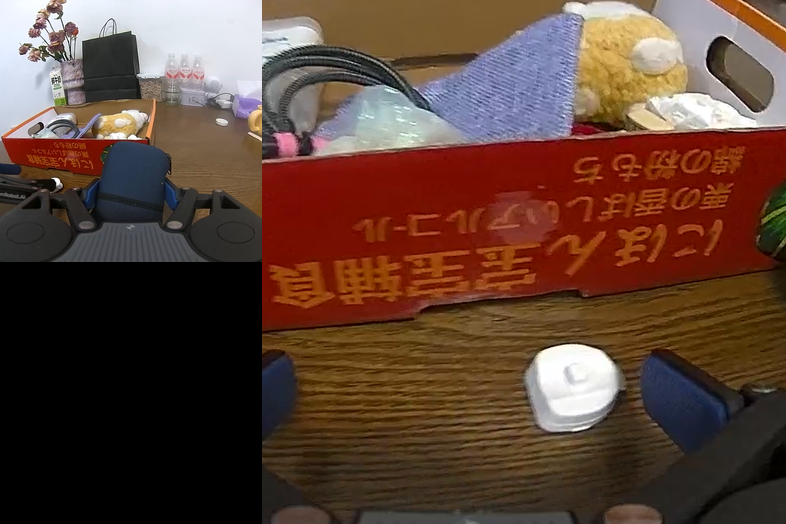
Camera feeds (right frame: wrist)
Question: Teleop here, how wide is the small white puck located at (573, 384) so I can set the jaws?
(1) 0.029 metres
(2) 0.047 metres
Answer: (1)

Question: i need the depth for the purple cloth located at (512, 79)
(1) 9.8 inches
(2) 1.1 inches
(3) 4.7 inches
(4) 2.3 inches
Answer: (1)

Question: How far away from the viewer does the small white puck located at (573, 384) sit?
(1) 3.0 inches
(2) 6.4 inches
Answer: (2)

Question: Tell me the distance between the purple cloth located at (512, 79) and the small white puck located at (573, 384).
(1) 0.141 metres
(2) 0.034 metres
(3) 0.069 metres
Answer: (1)

